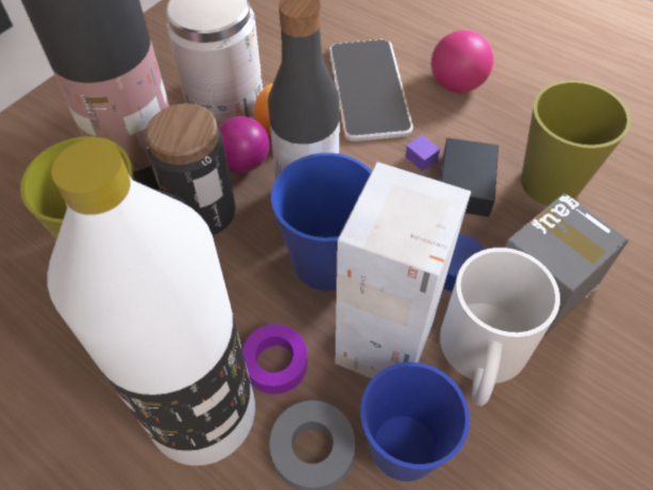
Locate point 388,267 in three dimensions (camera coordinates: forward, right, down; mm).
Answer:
(400, 38, 14)

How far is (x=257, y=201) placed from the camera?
0.65 meters

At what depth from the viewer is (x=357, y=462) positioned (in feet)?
1.69

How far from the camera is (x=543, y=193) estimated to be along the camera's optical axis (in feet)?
2.08

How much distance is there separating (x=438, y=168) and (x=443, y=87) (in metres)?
0.11

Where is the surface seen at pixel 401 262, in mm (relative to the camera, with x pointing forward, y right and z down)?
(390, 44, 10)

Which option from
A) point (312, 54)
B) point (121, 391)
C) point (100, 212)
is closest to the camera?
point (100, 212)

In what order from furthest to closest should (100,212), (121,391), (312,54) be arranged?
(312,54)
(121,391)
(100,212)

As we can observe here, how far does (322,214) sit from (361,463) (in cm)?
21.9

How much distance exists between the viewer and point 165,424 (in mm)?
428

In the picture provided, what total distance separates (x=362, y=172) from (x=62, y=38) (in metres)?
0.26

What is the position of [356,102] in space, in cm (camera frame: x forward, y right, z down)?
(71.5, 3.3, -15.7)

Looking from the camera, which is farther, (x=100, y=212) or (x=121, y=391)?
(x=121, y=391)

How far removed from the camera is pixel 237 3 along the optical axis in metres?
0.62

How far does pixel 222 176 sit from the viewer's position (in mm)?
574

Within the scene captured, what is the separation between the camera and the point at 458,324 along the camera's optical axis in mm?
507

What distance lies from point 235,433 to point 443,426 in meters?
0.16

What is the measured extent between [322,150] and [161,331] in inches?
10.73

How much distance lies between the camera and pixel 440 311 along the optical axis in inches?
23.05

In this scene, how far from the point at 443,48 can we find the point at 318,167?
0.23m

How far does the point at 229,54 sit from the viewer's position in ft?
2.04
